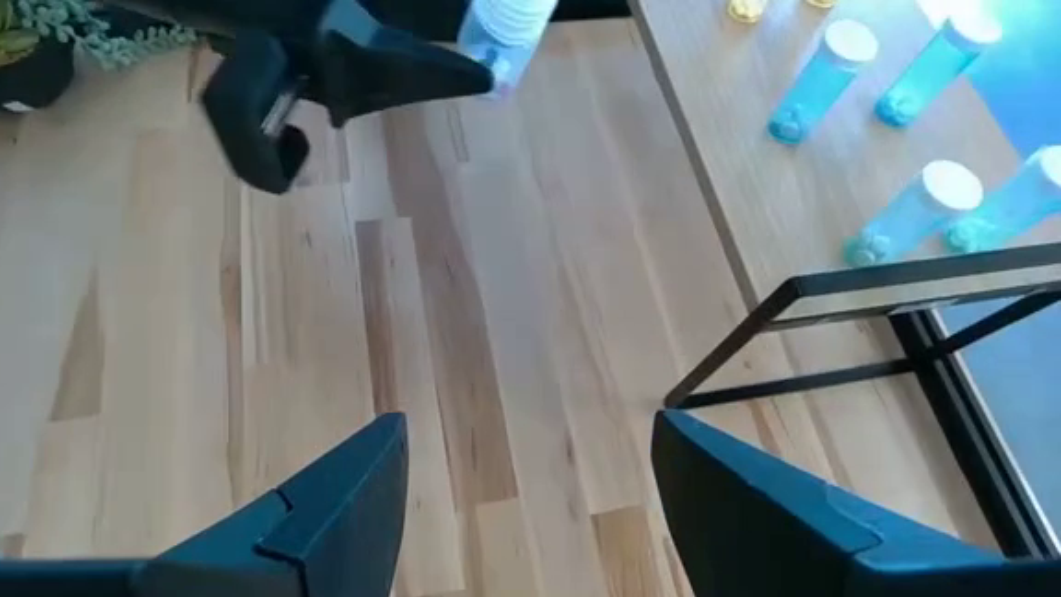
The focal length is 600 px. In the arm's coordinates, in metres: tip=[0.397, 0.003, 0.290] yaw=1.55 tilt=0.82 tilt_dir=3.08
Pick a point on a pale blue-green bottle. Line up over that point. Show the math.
Pale blue-green bottle: pixel (973, 30)
Going straight down, the gripper lands at: (478, 569)
Gap right in the image ≈ 0.240 m
Gap up in the image ≈ 0.238 m
Image right, in the arm's axes = (cos(yaw), sin(yaw)) = (cos(1.55), sin(1.55)) = (0.021, 1.000)
Image up, in the arm's axes = (-sin(yaw), cos(yaw)) = (-1.000, 0.021)
Move = gap right × image right + gap up × image up = 0.240 × (0.021, 1.000) + 0.238 × (-1.000, 0.021) = (-0.233, 0.245) m
Goal = tip + move = (0.397, 0.003) + (-0.233, 0.245) = (0.164, 0.248) m
Length of the move = √((-0.233)² + 0.245²) = 0.338 m
Lined up to begin with (within 0.02 m)? 0.338 ≥ 0.02, so no
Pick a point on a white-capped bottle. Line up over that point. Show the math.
White-capped bottle: pixel (501, 28)
Going straight down, the gripper lands at: (478, 569)
Gap right in the image ≈ 0.001 m
Gap up in the image ≈ 0.212 m
Image right, in the arm's axes = (cos(yaw), sin(yaw)) = (cos(1.55), sin(1.55)) = (0.021, 1.000)
Image up, in the arm's axes = (-sin(yaw), cos(yaw)) = (-1.000, 0.021)
Move = gap right × image right + gap up × image up = 0.001 × (0.021, 1.000) + 0.212 × (-1.000, 0.021) = (-0.212, 0.005) m
Goal = tip + move = (0.397, 0.003) + (-0.212, 0.005) = (0.185, 0.008) m
Length of the move = √((-0.212)² + 0.005²) = 0.212 m
Lined up to begin with (within 0.02 m)? 0.212 ≥ 0.02, so no
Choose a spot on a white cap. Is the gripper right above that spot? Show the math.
White cap: pixel (850, 45)
Going straight down, the gripper lands at: (478, 569)
Gap right in the image ≈ 0.171 m
Gap up in the image ≈ 0.223 m
Image right, in the arm's axes = (cos(yaw), sin(yaw)) = (cos(1.55), sin(1.55)) = (0.021, 1.000)
Image up, in the arm's axes = (-sin(yaw), cos(yaw)) = (-1.000, 0.021)
Move = gap right × image right + gap up × image up = 0.171 × (0.021, 1.000) + 0.223 × (-1.000, 0.021) = (-0.219, 0.176) m
Goal = tip + move = (0.397, 0.003) + (-0.219, 0.176) = (0.178, 0.179) m
Length of the move = √((-0.219)² + 0.176²) = 0.281 m
Lined up (within 0.02 m)? 0.281 ≥ 0.02, so no
